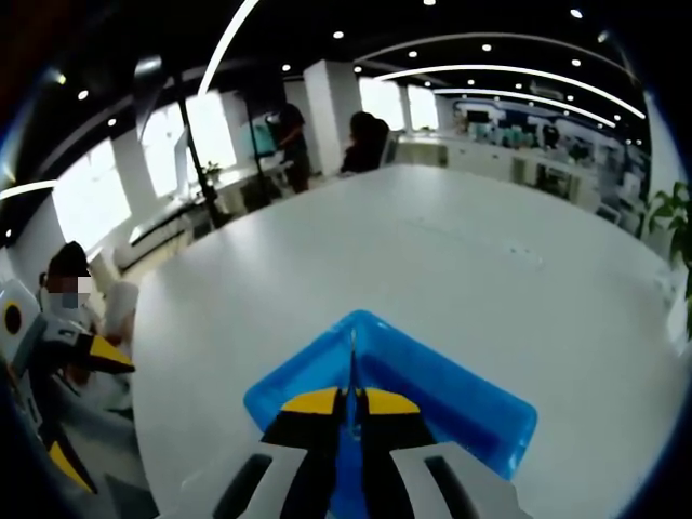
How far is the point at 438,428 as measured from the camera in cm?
14.3

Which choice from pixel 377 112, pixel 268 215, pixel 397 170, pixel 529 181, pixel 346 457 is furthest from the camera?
pixel 377 112

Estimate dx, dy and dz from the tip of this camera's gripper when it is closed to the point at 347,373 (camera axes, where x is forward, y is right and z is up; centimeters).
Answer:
(7.5, -0.5, -2.8)

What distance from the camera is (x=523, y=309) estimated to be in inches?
8.75

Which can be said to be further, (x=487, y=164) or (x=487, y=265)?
(x=487, y=164)

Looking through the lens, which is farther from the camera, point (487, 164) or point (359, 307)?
point (487, 164)

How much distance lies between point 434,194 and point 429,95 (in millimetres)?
5991

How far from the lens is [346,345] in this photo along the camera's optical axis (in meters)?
0.196

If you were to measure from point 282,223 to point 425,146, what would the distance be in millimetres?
3083

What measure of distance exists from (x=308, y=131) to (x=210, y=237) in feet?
12.889

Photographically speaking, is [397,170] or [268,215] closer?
[268,215]

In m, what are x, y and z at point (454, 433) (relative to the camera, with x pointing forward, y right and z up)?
(0.136, 0.084, -0.123)

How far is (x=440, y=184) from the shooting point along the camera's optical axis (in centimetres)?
67.2

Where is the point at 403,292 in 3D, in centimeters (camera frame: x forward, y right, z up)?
(28.6, 7.0, -2.0)

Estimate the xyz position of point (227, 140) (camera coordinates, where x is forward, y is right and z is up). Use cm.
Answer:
(292.3, -201.5, 228.3)

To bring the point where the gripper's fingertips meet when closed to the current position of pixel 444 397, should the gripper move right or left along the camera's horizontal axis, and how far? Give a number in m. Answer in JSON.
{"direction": "right", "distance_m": 0.072}

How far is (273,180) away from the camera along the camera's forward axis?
203.2cm

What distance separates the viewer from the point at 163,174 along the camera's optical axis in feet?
8.082

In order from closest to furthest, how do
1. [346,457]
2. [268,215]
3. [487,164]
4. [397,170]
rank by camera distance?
1. [346,457]
2. [268,215]
3. [397,170]
4. [487,164]

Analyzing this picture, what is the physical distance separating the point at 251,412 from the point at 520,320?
0.286 meters

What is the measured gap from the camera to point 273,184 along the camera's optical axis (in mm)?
2080

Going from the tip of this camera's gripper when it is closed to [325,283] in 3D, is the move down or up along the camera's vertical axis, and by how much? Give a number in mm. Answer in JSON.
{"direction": "up", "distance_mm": 52}

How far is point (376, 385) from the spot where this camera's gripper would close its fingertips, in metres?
0.073

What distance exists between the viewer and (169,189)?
262.7cm

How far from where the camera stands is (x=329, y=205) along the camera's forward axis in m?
0.603

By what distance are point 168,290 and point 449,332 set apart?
522mm

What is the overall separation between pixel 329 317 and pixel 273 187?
2.191 meters
